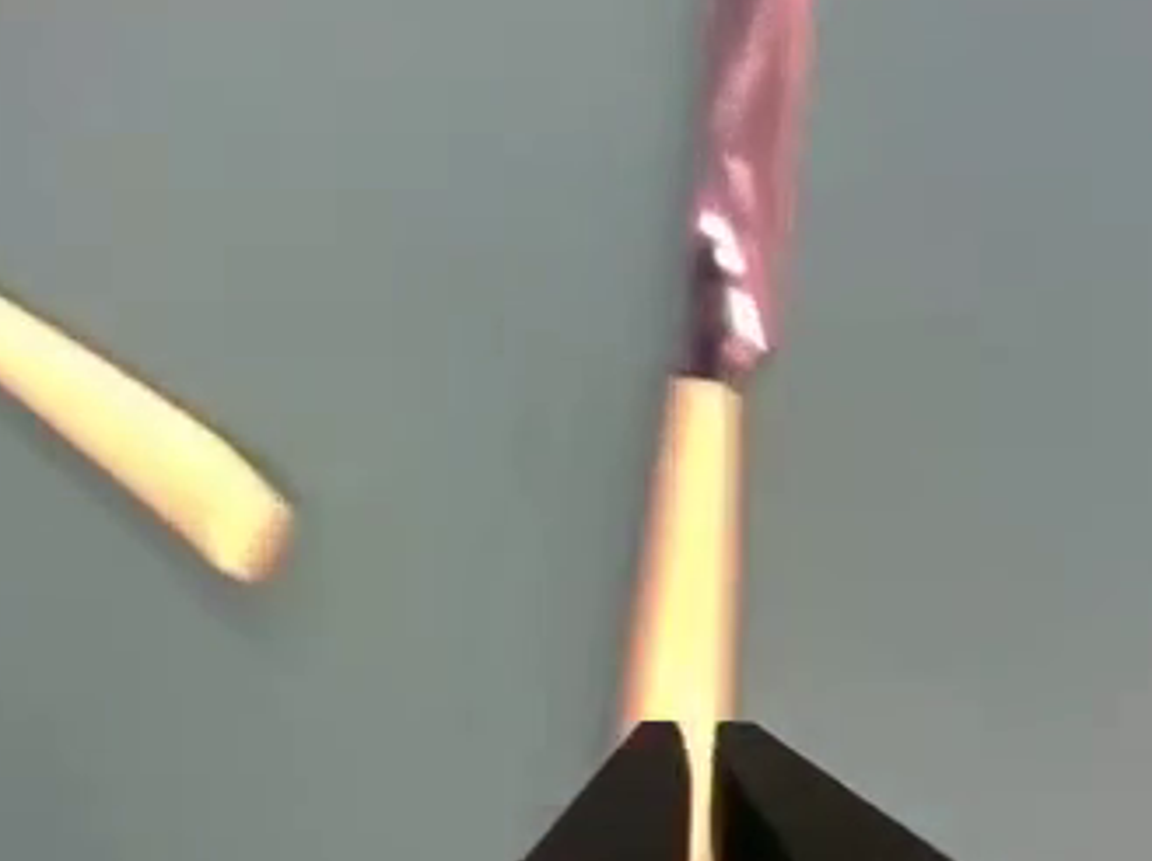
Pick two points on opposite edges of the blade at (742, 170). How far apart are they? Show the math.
Actual size ~ 1.6 cm
Endpoints: (701, 167), (796, 175)
Size in pixels = sqrt((796 - 701)**2 + (175 - 167)**2) = 95 px
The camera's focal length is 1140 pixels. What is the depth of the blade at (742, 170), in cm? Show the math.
Depth = focal length * actual size / size in pixels = 1140 * 1.6 / 95 = 19.2 cm
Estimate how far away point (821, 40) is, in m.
0.187
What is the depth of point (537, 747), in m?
0.230
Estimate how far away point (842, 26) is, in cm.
18.5
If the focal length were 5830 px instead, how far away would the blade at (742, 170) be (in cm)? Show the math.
Depth = focal length * actual size / size in pixels = 5830 * 1.6 / 95 = 98.2 cm
